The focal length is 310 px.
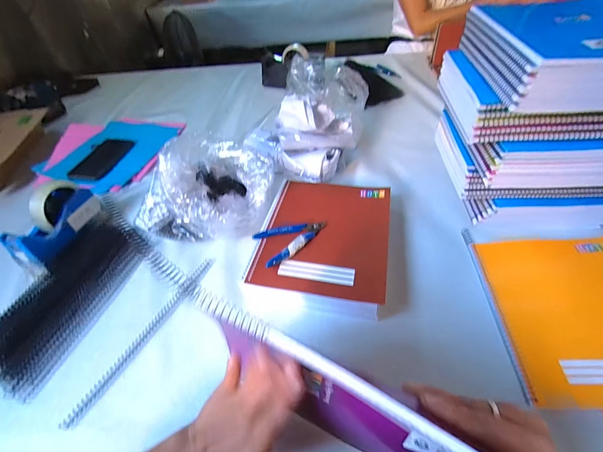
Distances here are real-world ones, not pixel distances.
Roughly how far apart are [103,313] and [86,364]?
0.263 feet

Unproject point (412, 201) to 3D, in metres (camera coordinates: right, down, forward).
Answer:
(0.219, -0.049, 0.608)

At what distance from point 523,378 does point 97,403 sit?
0.526 meters

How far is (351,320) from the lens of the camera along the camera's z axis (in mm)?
439

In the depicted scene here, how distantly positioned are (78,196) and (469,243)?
2.320 feet

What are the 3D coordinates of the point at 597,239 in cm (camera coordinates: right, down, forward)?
(44.8, 2.1, 46.5)

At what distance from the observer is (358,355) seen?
1.403 ft

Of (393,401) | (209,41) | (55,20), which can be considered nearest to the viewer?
(393,401)

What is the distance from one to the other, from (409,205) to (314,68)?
1.280ft

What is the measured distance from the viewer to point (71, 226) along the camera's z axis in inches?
21.75

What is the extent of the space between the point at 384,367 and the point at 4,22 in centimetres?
166.4

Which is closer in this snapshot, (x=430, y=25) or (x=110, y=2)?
(x=430, y=25)

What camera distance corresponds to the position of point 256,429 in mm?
267

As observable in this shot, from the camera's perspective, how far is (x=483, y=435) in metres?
0.201

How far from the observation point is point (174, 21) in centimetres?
146.8

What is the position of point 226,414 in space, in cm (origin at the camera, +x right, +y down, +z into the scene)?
(-6.7, 17.0, 27.7)

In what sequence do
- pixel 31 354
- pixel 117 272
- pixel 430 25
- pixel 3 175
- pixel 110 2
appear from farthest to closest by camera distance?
pixel 110 2
pixel 430 25
pixel 3 175
pixel 117 272
pixel 31 354

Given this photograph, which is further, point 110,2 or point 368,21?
point 368,21

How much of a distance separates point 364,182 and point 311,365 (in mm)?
509

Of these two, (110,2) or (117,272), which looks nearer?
(117,272)

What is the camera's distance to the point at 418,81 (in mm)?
990

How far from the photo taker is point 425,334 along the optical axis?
1.379ft

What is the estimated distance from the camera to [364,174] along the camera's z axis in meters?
0.676
